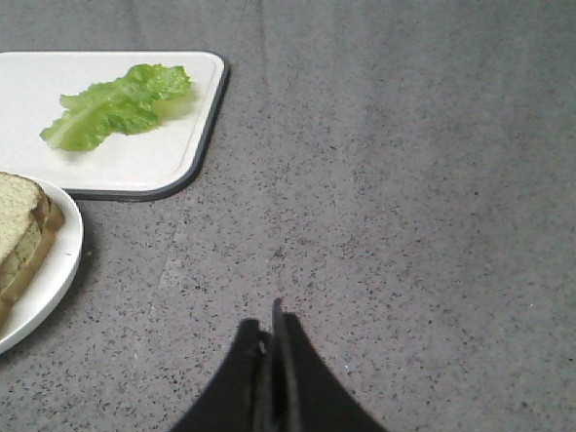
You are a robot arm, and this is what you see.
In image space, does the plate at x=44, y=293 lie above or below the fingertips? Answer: Above
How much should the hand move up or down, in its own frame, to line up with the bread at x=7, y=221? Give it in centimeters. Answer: 4.9 down
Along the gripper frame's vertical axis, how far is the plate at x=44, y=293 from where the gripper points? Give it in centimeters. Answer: 9.6 down
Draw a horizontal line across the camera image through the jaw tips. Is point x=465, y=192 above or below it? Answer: Above
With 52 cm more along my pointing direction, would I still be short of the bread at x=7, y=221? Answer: Nope
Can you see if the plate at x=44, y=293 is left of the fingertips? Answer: Yep
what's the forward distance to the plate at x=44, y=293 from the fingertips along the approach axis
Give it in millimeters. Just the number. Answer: 204
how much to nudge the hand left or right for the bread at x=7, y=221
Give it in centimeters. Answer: 18.4 left
